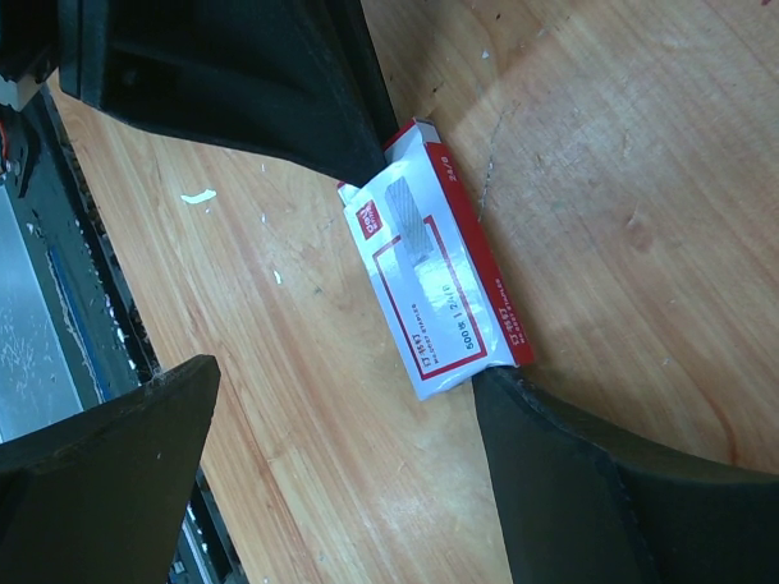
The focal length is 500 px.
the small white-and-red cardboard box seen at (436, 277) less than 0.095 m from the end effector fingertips Yes
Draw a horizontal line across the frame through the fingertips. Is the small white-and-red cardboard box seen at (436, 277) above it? Yes
